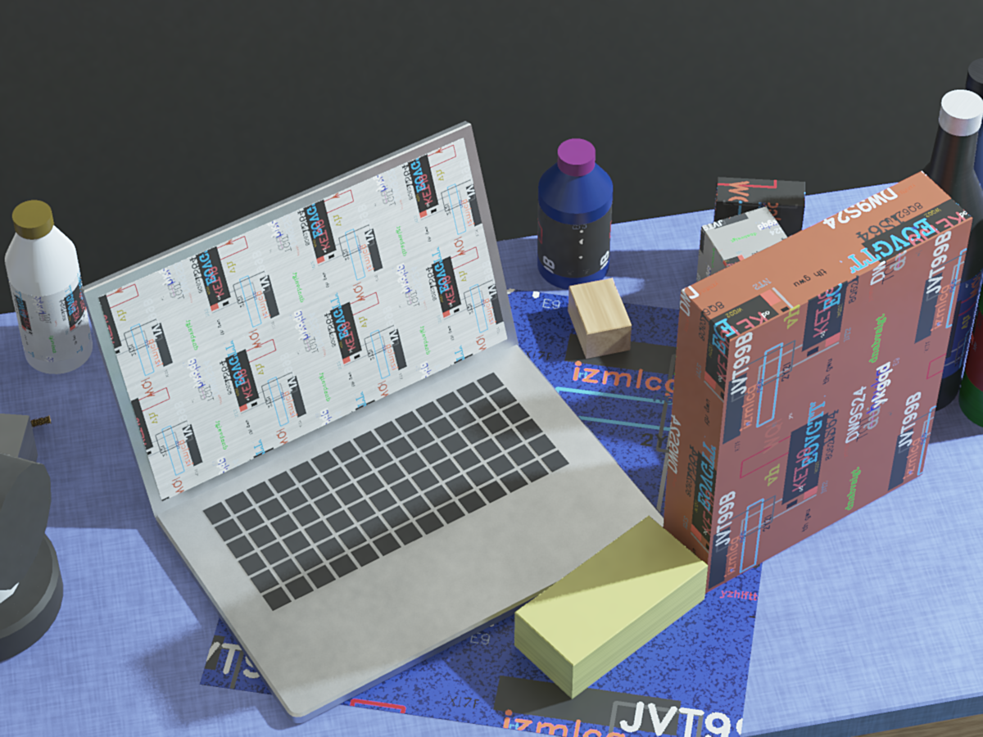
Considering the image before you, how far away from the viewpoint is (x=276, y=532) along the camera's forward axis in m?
1.95

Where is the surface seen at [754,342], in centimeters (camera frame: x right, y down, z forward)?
(17.7, -1.7, 172.7)

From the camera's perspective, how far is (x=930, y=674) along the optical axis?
1878mm

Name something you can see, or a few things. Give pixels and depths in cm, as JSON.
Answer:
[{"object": "bottle", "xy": [574, 218], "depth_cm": 206.6}, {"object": "box", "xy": [811, 376], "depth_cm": 180.1}]

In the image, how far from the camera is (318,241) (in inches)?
76.43

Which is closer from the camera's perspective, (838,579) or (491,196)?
(838,579)

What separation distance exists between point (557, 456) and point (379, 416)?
0.15 metres

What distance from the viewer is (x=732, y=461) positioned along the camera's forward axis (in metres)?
1.82

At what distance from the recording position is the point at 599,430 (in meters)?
2.03

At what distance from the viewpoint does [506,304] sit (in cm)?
205.4

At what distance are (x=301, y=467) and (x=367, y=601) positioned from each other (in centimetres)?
13.8

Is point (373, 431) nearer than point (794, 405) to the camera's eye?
No

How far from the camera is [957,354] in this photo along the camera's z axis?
6.561 feet

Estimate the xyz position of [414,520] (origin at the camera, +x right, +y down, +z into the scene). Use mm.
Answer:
(-59, 116, 1957)

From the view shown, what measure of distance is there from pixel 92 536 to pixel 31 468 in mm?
156

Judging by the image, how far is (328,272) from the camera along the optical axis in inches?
77.03

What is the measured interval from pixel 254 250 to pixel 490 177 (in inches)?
25.59

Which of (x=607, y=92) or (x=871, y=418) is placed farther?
(x=607, y=92)
